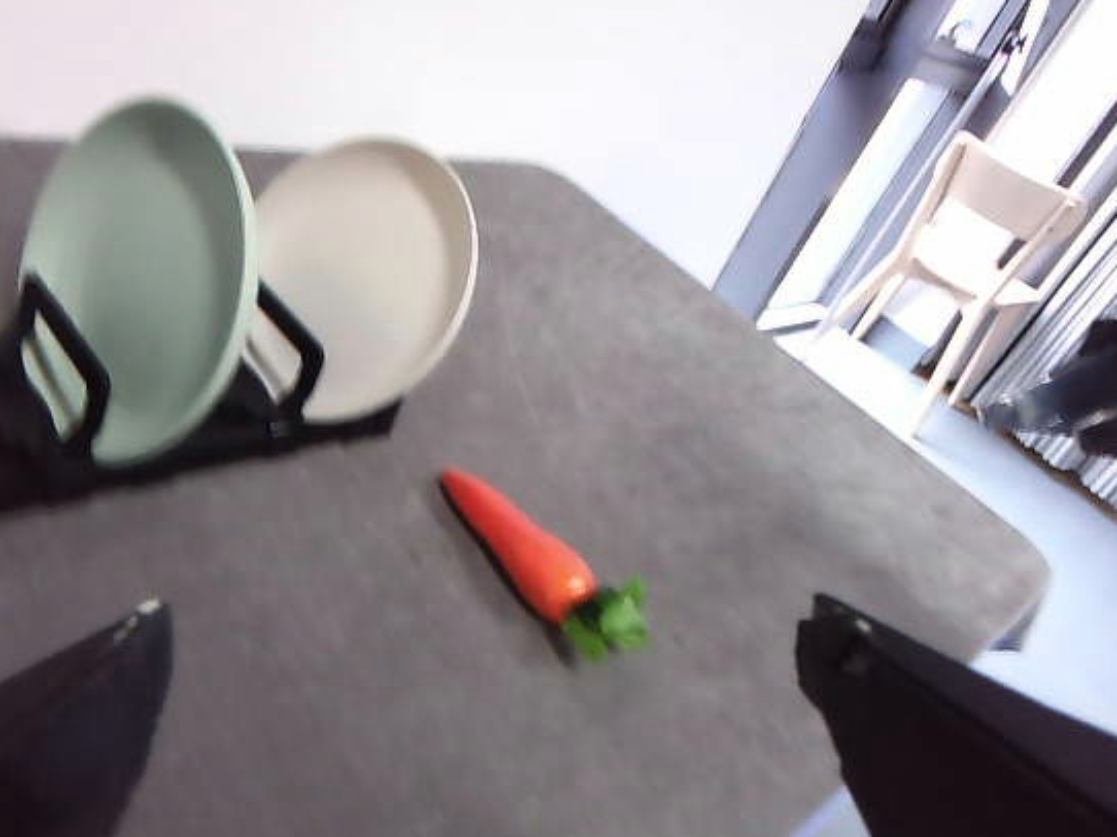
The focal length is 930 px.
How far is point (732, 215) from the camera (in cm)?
175.4
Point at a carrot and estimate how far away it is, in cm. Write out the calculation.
Pixel: (551, 578)
Edge pixels: (466, 523), (646, 639)
Span in the image = sqrt((646 - 466)^2 + (639 - 523)^2) = 214 px
True span: about 14.0 cm
Distance from the camera = focal length * true span / span in the image = 930 * 14.0 / 214 = 60.8 cm
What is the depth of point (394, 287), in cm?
62.4
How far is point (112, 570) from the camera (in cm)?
49.5
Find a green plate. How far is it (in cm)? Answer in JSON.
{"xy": [143, 227], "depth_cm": 55.7}
